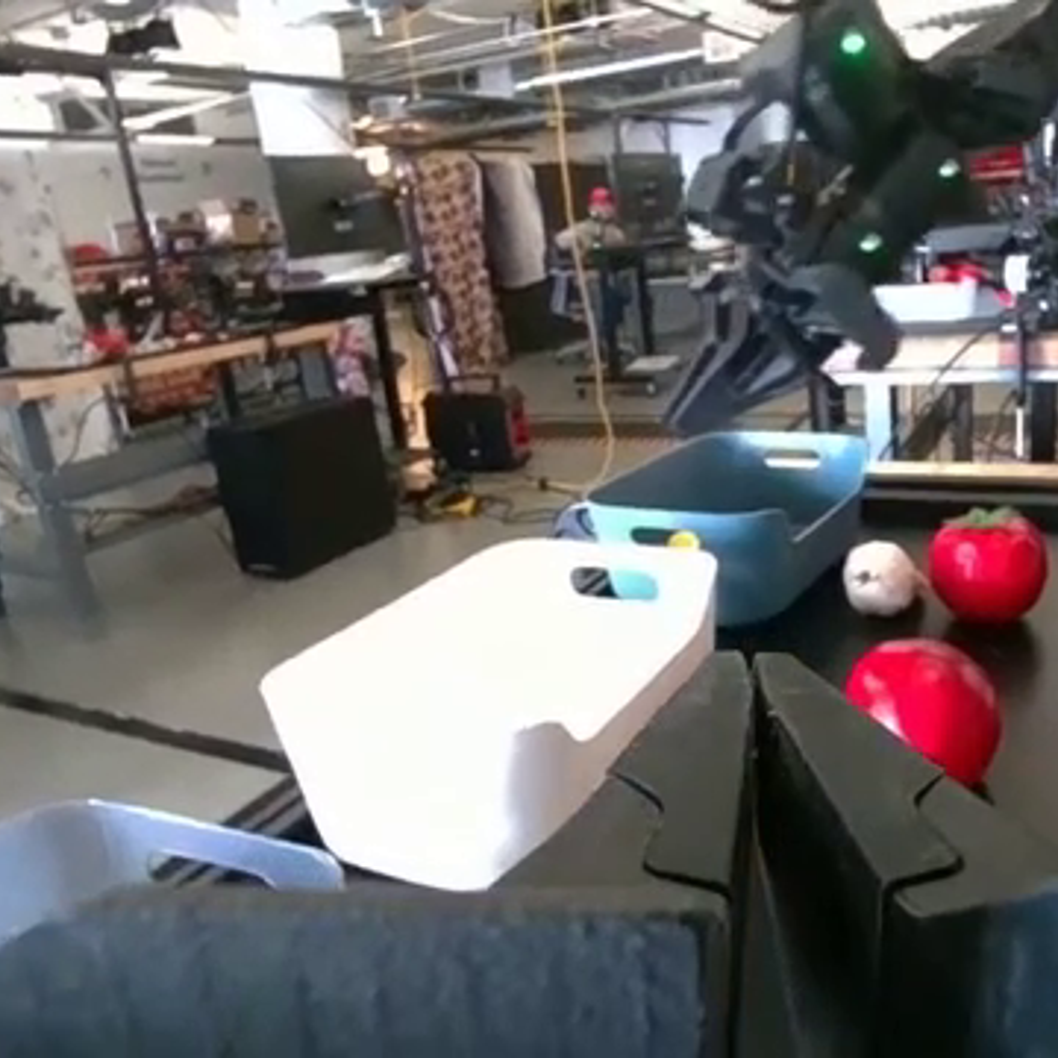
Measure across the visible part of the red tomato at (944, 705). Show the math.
Real size ≈ 6.3 cm
Endpoints: (871, 652), (997, 744)
Size in the image = √((997 − 871)² + (744 − 652)²) = 156 px
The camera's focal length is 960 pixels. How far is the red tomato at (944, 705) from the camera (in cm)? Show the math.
Distance from the camera = focal length × real size / size in the image = 960 × 6.3 / 156 = 38.8 cm
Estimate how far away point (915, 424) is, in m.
1.973
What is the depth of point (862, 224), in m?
0.487
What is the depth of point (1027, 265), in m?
1.625
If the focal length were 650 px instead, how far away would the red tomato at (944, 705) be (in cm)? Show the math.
Distance from the camera = focal length × real size / size in the image = 650 × 6.3 / 156 = 26.2 cm
